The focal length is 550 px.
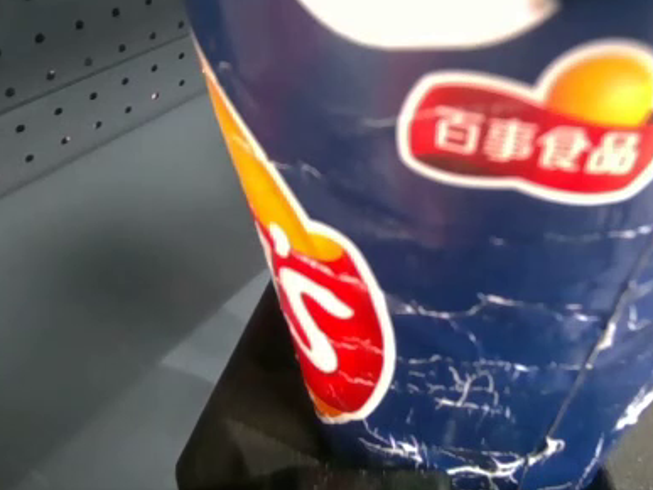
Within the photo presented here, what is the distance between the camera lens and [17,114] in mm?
336

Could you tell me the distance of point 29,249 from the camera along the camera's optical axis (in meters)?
0.338

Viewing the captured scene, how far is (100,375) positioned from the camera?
0.976ft

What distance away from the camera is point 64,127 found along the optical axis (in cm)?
36.9

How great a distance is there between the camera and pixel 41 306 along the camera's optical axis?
31.6cm

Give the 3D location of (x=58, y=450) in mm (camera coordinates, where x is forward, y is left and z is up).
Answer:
(271, 123, -95)

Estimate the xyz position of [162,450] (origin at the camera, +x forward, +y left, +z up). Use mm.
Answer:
(279, 78, -99)

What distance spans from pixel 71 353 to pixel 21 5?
0.599 ft

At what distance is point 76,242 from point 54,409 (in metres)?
0.105

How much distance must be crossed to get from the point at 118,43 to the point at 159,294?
6.59 inches

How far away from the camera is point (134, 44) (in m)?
0.380

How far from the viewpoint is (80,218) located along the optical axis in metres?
0.358

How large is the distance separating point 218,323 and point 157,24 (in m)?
0.211

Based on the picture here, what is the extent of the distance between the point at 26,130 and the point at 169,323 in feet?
0.481

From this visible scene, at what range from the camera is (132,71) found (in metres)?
0.391

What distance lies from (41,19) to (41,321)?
0.163 meters

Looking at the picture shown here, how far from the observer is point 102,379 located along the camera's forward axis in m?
0.296

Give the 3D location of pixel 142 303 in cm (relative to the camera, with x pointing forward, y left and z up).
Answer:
(32.8, 10.3, -3.3)
